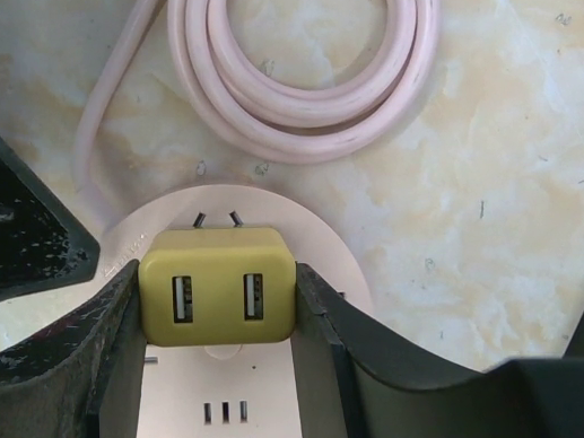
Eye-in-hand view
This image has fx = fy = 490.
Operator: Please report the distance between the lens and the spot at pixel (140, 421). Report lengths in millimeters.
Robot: 167
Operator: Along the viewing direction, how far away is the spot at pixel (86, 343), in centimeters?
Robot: 8.1
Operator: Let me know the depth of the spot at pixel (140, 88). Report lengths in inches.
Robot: 7.2
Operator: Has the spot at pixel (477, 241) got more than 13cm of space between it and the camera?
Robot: Yes.
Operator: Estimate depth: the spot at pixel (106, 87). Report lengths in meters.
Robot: 0.179
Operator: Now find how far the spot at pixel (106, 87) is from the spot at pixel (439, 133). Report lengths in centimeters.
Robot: 13.3
